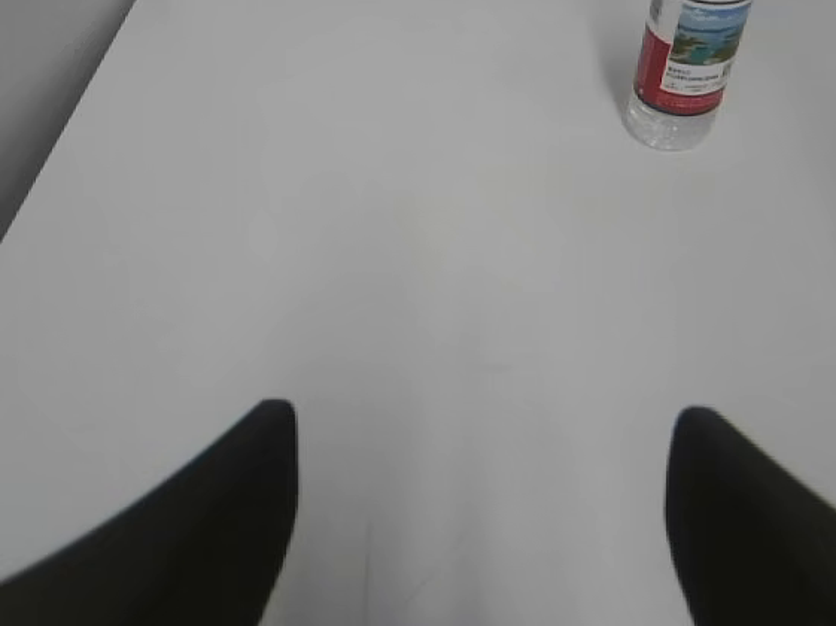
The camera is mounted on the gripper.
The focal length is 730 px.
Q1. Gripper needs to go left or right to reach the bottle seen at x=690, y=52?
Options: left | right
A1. right

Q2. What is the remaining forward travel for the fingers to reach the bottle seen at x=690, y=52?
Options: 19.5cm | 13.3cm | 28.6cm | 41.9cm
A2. 41.9cm

